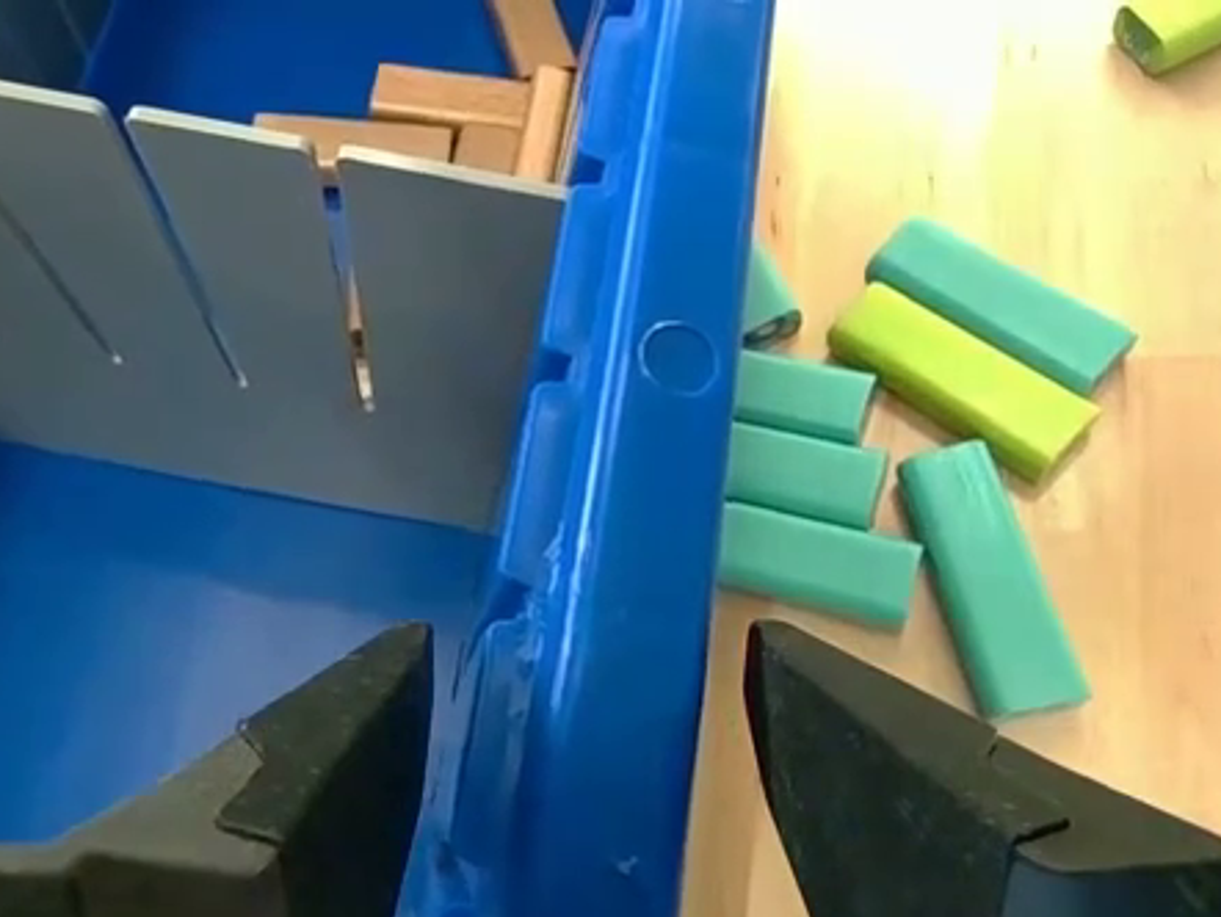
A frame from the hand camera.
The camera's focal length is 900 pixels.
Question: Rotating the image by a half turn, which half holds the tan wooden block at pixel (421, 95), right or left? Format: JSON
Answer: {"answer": "right"}

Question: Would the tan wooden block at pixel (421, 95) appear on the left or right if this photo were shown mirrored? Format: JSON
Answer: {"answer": "right"}

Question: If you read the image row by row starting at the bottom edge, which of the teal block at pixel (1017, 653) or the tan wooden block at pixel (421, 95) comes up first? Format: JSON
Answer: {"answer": "the teal block"}

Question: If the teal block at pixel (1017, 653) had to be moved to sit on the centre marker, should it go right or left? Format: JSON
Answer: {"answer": "left"}

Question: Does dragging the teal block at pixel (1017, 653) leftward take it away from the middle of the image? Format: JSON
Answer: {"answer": "no"}

